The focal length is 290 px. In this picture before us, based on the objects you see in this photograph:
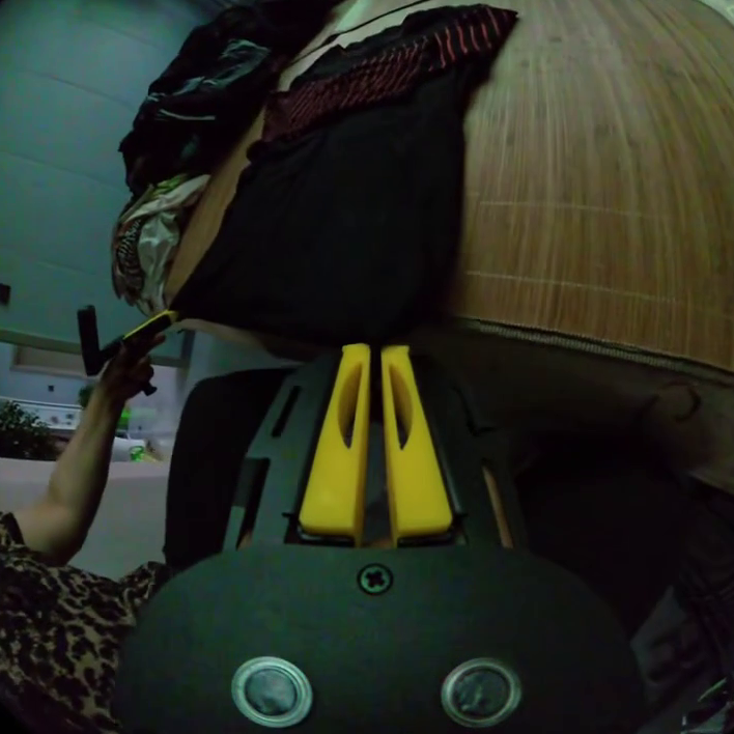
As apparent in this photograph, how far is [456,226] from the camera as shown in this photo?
21.3cm

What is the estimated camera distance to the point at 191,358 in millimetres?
1859

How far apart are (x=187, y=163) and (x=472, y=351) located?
98.3 centimetres

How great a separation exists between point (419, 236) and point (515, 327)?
11.2cm

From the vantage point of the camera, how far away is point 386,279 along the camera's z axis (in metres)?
0.238

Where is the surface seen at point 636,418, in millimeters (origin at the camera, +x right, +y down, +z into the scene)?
(198, 40, 154)

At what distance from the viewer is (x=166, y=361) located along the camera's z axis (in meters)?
1.725

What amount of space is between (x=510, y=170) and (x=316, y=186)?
0.246 meters

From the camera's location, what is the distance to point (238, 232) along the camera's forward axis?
0.434m

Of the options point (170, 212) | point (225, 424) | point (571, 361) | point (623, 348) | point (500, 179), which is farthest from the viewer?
point (170, 212)

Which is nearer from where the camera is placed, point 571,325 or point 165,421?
point 571,325

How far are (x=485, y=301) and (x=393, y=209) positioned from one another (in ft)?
0.430

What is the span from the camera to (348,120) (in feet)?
1.057

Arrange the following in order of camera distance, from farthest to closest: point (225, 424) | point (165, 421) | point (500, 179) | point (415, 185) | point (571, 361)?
point (165, 421) → point (225, 424) → point (415, 185) → point (500, 179) → point (571, 361)

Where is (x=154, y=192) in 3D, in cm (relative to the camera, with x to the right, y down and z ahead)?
(-65.6, -52.1, 64.3)

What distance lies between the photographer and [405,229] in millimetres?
237

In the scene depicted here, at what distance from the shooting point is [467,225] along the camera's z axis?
0.208 metres

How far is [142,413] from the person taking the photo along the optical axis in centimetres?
273.9

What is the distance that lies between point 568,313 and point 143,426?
3751mm

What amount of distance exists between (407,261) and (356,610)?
231 millimetres

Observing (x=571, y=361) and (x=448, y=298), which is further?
(x=448, y=298)

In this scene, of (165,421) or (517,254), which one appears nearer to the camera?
(517,254)

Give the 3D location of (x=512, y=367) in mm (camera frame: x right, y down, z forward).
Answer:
(109, 1, 198)
